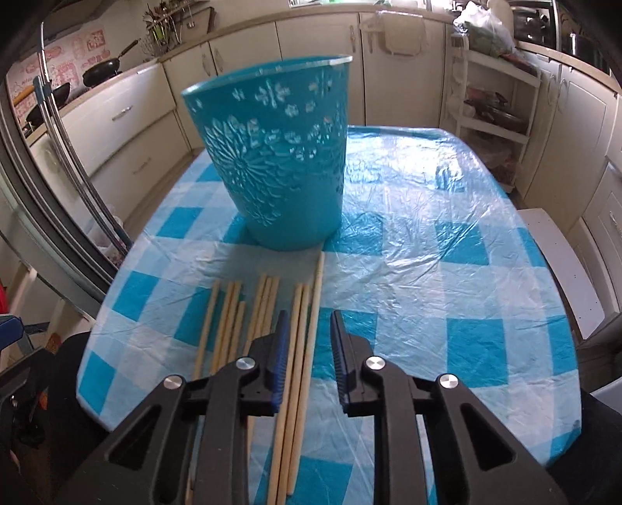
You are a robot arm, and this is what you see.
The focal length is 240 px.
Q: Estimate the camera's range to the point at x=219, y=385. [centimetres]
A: Roughly 6.6 centimetres.
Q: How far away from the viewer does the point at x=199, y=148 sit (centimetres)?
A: The point at x=199, y=148 sits about 132.9 centimetres away.
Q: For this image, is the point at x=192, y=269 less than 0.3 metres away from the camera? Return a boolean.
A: true
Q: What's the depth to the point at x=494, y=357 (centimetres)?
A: That's 13.1 centimetres.
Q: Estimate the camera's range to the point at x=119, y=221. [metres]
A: 0.636 metres.
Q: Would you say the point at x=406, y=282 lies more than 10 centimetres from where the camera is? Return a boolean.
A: true
